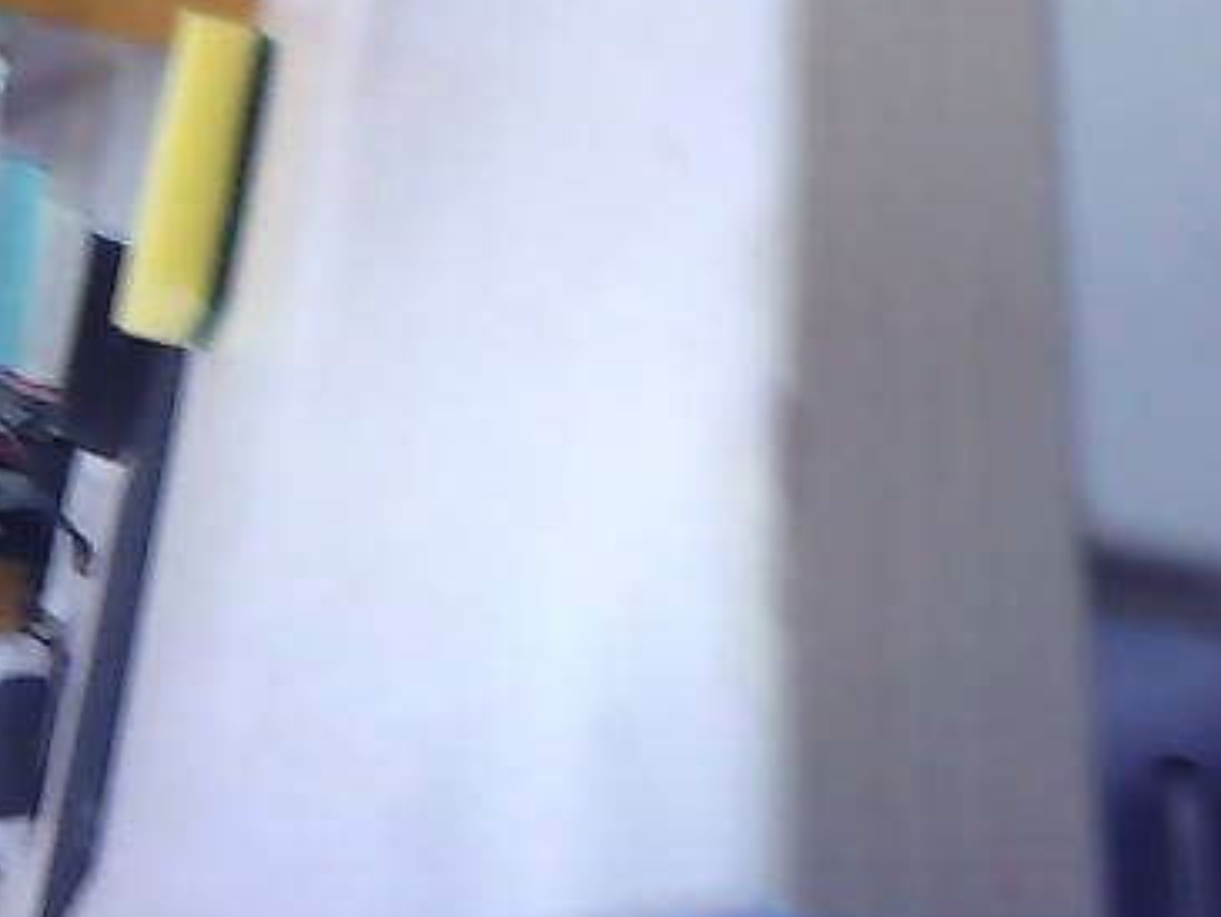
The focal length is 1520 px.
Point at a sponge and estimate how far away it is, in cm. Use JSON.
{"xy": [215, 58], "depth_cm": 52.5}
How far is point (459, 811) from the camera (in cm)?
14.7
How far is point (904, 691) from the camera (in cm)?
8.9
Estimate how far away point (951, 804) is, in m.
0.088
